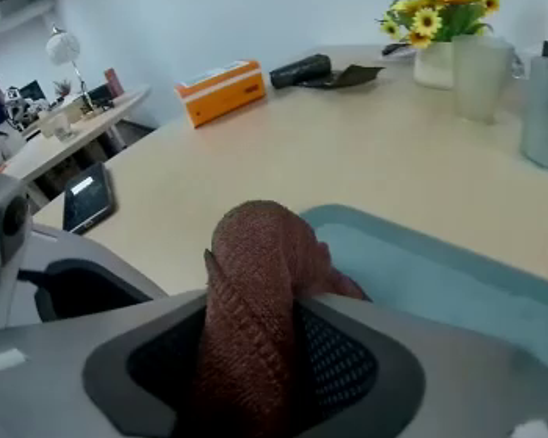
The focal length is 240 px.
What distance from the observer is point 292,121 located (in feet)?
1.066

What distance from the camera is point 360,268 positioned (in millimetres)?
161

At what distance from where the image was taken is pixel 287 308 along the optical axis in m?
0.093

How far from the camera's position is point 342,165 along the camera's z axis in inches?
9.31

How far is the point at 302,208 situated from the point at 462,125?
0.769 feet

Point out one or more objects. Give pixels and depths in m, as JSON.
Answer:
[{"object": "cloth", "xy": [252, 327], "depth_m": 0.081}]

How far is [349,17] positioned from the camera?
56.3 cm

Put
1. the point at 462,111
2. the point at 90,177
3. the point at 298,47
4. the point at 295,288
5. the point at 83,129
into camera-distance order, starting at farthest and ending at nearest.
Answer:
the point at 298,47 → the point at 83,129 → the point at 90,177 → the point at 462,111 → the point at 295,288

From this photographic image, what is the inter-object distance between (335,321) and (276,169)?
19.7 centimetres

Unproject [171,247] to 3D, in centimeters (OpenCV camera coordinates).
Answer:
(-9.4, 2.9, 20.9)

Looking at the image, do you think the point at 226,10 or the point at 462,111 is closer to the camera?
the point at 462,111

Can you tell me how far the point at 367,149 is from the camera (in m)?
0.245

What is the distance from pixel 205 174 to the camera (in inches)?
10.89

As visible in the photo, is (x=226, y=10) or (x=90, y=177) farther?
(x=226, y=10)

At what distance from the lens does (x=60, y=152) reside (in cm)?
53.6

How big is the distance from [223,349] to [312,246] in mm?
62

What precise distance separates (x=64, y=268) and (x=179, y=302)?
7.2cm

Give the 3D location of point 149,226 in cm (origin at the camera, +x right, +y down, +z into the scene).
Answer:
(-13.3, 1.1, 23.5)
